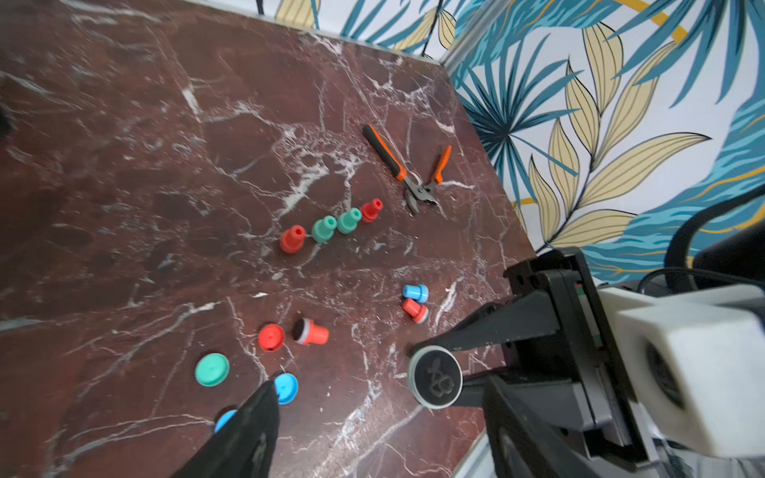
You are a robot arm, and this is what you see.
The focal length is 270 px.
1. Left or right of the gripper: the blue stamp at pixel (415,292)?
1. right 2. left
1
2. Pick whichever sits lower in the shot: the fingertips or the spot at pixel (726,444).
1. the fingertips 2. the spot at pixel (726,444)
2
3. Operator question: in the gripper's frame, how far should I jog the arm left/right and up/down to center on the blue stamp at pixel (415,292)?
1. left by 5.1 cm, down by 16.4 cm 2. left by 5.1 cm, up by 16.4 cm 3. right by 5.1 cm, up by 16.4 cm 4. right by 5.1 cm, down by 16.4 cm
4
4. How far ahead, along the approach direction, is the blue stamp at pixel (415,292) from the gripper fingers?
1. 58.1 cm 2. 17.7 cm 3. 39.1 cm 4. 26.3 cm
4
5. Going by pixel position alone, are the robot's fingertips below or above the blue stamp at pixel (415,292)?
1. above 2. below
2
